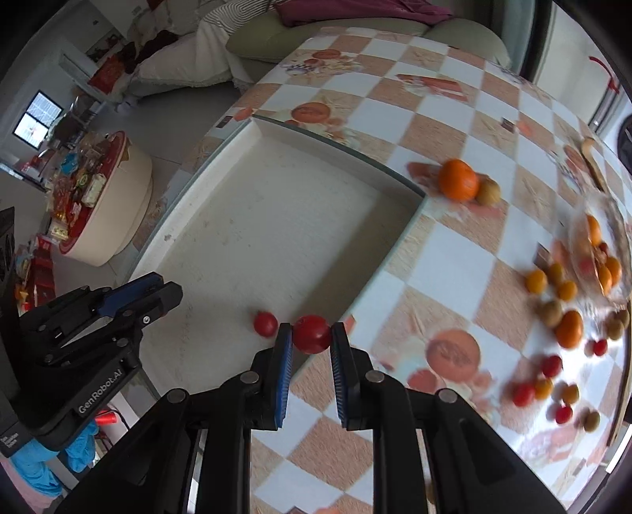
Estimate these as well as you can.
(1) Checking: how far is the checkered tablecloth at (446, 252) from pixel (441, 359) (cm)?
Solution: 8.8
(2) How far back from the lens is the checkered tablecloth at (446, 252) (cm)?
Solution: 18.1
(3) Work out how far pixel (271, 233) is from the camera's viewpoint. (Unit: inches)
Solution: 8.7
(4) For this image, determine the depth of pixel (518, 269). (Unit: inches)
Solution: 6.3
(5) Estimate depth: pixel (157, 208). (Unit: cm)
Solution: 27.9
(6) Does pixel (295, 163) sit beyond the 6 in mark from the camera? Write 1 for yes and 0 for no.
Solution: 1
